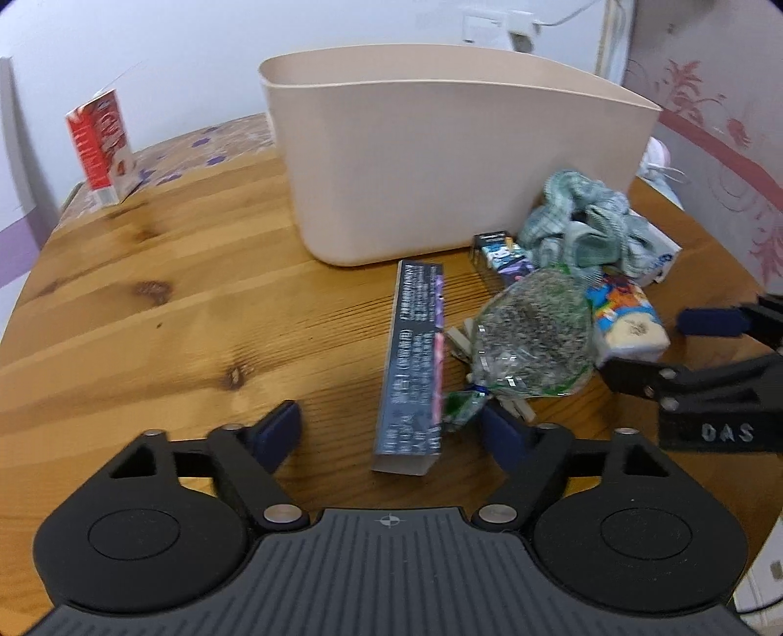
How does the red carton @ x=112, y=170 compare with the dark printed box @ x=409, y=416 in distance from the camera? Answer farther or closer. farther
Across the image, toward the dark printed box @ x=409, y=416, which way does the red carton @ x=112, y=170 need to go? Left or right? right
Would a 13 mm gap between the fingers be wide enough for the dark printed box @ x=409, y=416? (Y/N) N
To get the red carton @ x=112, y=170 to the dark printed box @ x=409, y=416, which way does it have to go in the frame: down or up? down
